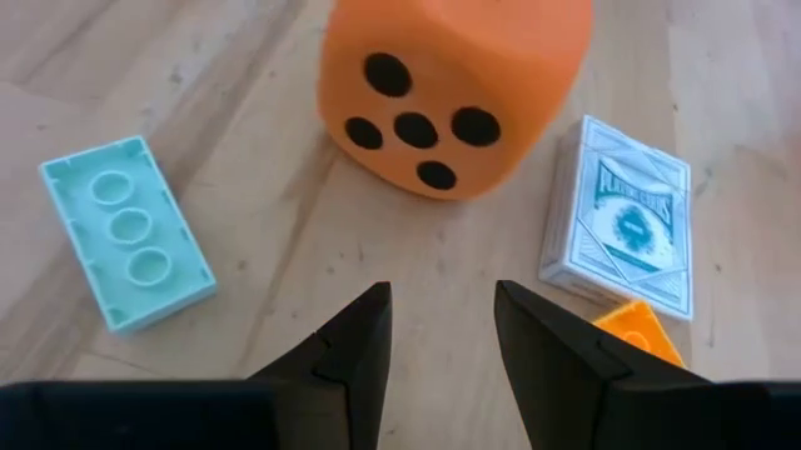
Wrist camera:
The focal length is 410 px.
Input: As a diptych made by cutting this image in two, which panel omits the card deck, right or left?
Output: left
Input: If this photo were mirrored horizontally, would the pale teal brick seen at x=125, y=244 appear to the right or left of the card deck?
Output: right
